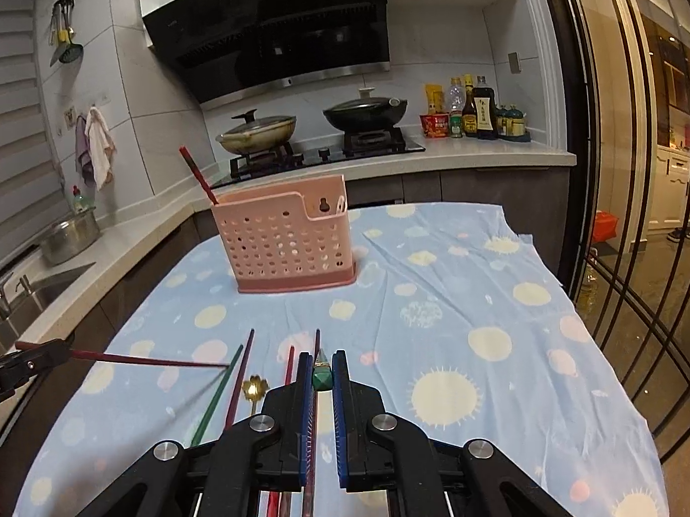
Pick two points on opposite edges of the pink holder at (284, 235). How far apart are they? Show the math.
Physical size: about 15.8 cm
Opposite edges: (276, 184), (292, 290)
Apparent size = sqrt((292 - 276)^2 + (290 - 184)^2) = 107 px
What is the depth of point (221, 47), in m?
0.91
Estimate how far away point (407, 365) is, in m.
0.30
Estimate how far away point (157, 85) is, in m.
0.90
